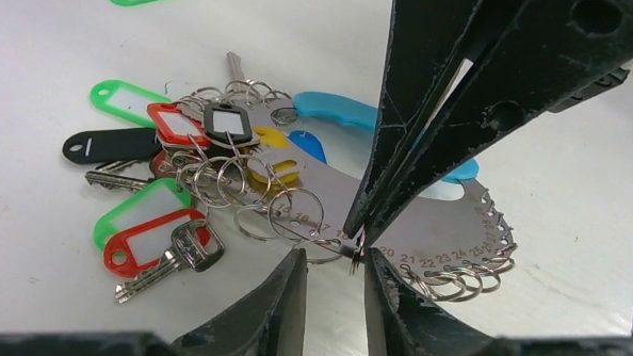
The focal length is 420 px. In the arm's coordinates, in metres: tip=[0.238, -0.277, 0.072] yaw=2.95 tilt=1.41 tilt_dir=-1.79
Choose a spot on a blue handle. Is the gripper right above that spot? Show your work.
Blue handle: pixel (321, 104)
Going straight down, the gripper lands at: (311, 305)
Gap right in the image ≈ 0.000 m
Gap up in the image ≈ 0.120 m
Image right, in the arm's axes = (cos(yaw), sin(yaw)) = (cos(2.95), sin(2.95)) = (-0.982, 0.190)
Image up, in the arm's axes = (-sin(yaw), cos(yaw)) = (-0.190, -0.982)
Move = gap right × image right + gap up × image up = 0.000 × (-0.982, 0.190) + 0.120 × (-0.190, -0.982) = (-0.023, -0.118) m
New position = tip + move = (0.238, -0.277) + (-0.023, -0.118) = (0.215, -0.395) m
Distance to move = √((-0.023)² + (-0.118)²) = 0.120 m
Lined up (within 0.02 m)? 0.120 ≥ 0.02, so no
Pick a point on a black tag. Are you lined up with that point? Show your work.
Black tag: pixel (90, 147)
Going straight down, the gripper lands at: (311, 305)
Gap right in the image ≈ -0.118 m
Gap up in the image ≈ 0.071 m
Image right, in the arm's axes = (cos(yaw), sin(yaw)) = (cos(2.95), sin(2.95)) = (-0.982, 0.190)
Image up, in the arm's axes = (-sin(yaw), cos(yaw)) = (-0.190, -0.982)
Move = gap right × image right + gap up × image up = -0.118 × (-0.982, 0.190) + 0.071 × (-0.190, -0.982) = (0.102, -0.092) m
New position = tip + move = (0.238, -0.277) + (0.102, -0.092) = (0.340, -0.369) m
Distance to move = √(0.102² + (-0.092)²) = 0.137 m
Lined up (within 0.02 m)? 0.137 ≥ 0.02, so no
